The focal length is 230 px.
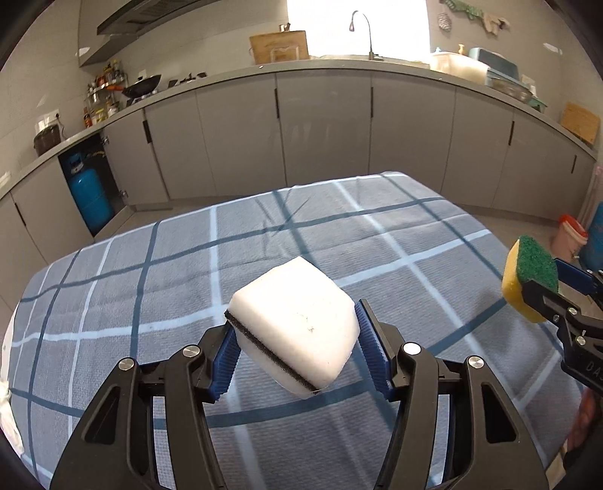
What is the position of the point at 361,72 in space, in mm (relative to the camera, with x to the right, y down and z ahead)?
(274, -759, 775)

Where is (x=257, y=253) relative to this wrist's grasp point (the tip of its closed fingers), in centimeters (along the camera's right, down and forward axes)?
(-4.8, -2.8, 13.7)

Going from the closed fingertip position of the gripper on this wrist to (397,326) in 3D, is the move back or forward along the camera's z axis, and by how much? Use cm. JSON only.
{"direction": "forward", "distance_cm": 5.6}

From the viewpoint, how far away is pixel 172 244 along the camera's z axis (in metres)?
0.299

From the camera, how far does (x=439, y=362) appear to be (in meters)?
0.067

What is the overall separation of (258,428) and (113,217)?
1.885m

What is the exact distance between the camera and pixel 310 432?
125 mm

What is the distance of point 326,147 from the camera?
41.18 inches

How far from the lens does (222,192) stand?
50.69 inches

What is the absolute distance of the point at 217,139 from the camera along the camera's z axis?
3.530 feet

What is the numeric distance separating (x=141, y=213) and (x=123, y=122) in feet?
2.348

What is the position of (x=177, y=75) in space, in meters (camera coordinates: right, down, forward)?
(-0.929, -1.321, 1.243)

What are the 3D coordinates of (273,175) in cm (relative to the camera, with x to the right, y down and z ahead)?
(-13.3, -37.9, 118.3)

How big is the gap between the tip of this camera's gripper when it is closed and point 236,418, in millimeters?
101

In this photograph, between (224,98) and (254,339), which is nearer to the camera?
(254,339)

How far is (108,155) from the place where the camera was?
1.153 m

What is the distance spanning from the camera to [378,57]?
3.355 ft

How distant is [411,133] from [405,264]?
971mm

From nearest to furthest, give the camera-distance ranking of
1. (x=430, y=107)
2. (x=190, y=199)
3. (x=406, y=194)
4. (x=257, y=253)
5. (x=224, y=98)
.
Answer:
(x=257, y=253)
(x=406, y=194)
(x=430, y=107)
(x=224, y=98)
(x=190, y=199)

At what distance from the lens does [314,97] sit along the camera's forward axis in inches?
35.01

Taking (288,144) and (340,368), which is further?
(288,144)

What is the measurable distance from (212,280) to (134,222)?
5.285ft

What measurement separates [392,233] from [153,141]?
56.15 inches

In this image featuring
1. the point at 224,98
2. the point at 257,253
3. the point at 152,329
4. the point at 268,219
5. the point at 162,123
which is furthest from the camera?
the point at 162,123

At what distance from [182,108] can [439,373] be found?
4.476ft

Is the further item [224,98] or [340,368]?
[224,98]

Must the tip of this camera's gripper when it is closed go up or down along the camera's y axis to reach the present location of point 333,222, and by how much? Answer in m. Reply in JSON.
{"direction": "up", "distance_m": 0.068}
